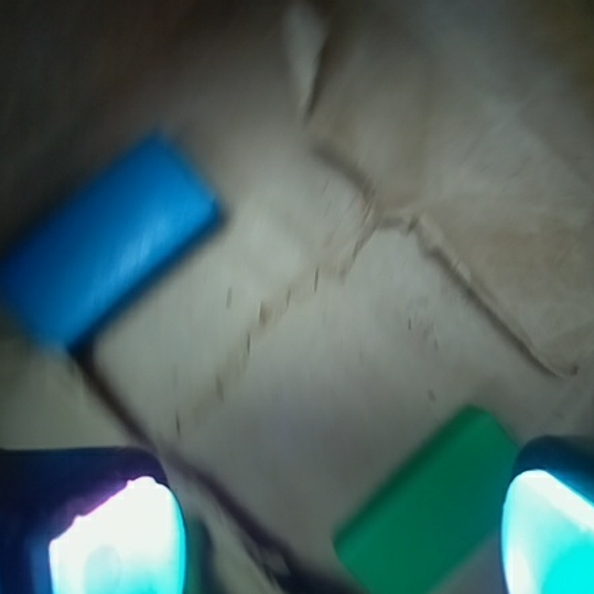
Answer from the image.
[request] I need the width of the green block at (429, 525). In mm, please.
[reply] 34 mm
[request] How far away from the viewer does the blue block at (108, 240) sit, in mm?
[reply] 128 mm
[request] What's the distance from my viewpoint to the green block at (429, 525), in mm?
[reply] 134 mm
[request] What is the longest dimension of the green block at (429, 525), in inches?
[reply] 2.5 in
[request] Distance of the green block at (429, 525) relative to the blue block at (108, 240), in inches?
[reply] 5.0 in
